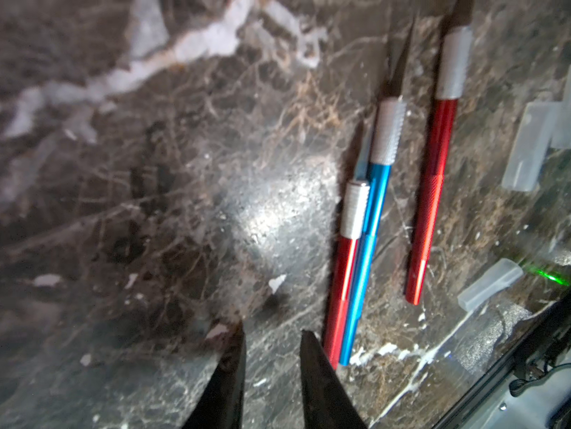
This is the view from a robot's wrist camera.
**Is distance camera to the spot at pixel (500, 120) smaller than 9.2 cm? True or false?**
false

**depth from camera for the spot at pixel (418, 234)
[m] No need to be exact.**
The camera is 0.12 m from the spot at pixel (418, 234).

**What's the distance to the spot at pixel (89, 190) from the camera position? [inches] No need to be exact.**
Roughly 2 in from the viewpoint.

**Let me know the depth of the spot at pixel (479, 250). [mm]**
Its depth is about 157 mm.

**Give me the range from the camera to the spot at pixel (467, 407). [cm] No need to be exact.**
The depth is 26 cm.

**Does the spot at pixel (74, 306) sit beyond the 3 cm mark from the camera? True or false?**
true

